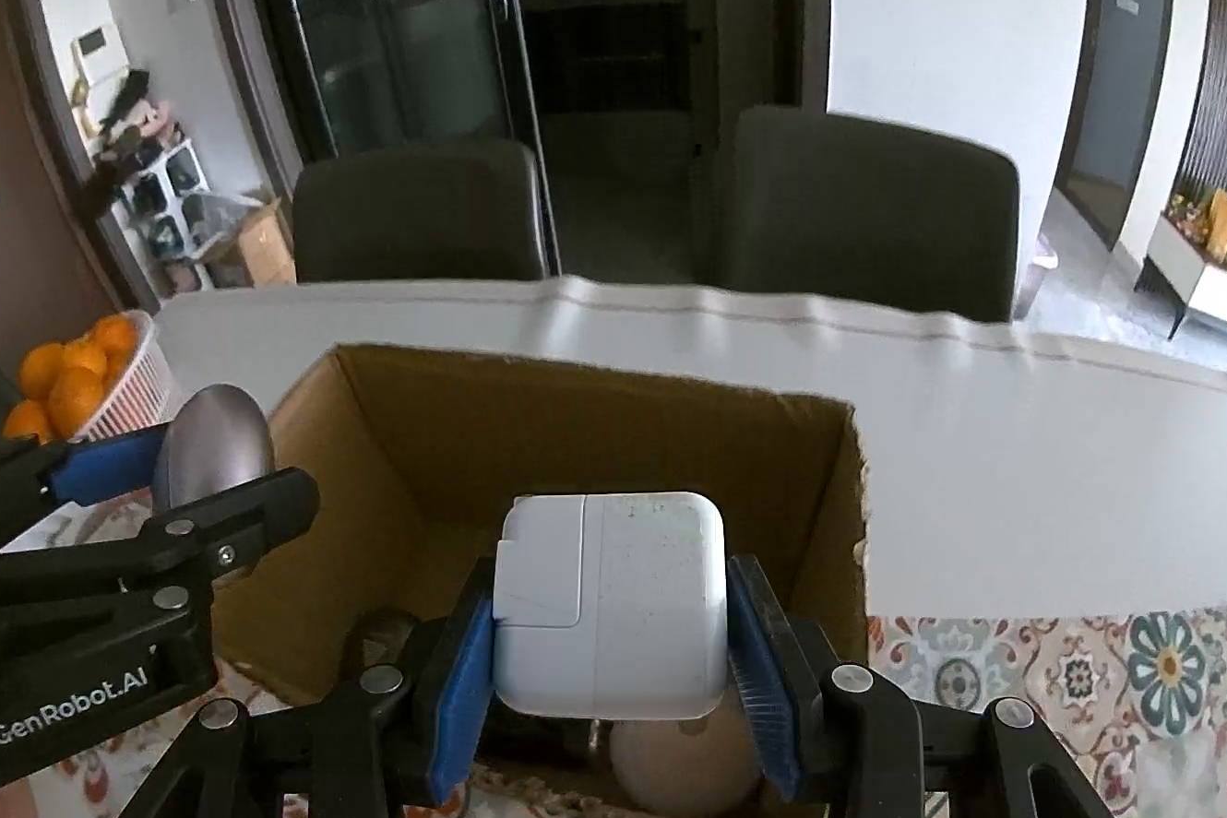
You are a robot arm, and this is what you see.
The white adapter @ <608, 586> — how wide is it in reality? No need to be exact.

4 centimeters

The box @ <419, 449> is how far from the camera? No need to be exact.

29 centimeters

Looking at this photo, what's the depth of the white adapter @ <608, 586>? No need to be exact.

10 centimeters

